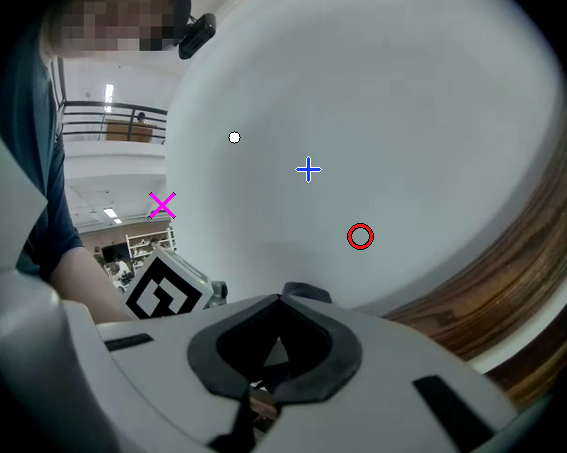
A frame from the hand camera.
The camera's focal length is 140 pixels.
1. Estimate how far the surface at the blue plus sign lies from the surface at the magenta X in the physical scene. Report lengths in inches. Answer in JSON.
{"estimate_in": 172.3}
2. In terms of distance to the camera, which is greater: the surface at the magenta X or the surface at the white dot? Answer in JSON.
{"estimate": "surface at the magenta X"}
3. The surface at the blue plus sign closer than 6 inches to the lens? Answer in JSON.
{"estimate": false}
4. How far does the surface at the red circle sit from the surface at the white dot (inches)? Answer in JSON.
{"estimate_in": 11.1}
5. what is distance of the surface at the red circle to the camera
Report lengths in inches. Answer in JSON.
{"estimate_in": 6.2}
